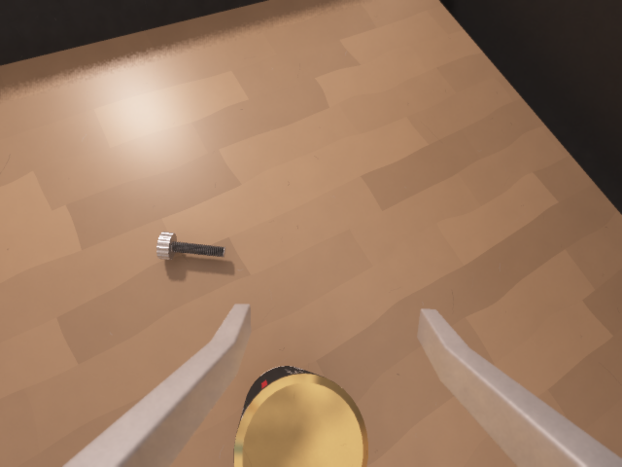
Given the point at (61, 231) and the can at (299, 423), the farther one from the lens is the point at (61, 231).
The estimated distance from the can at (299, 423) to the bolt at (173, 247) is 19cm.
The bolt at (173, 247) is at a depth of 29cm.
